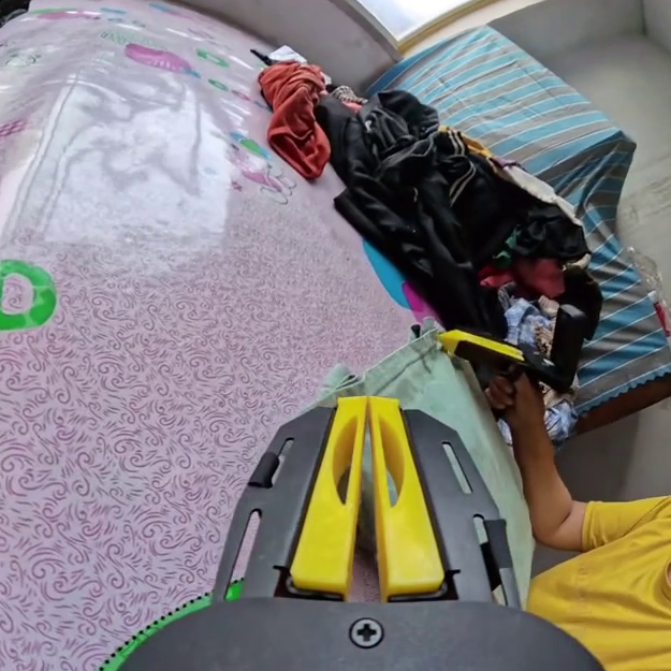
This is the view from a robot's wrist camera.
The point at (556, 372) sits 35.1 cm from the camera.
Comparing the point at (392, 231) with the point at (107, 518), the object at greater depth is the point at (392, 231).
The depth of the point at (607, 339) is 106.3 cm.
The point at (326, 365) is at a depth of 29.9 cm.
A straight line from the point at (283, 264) to the point at (392, 231) would be 29.3 cm long.
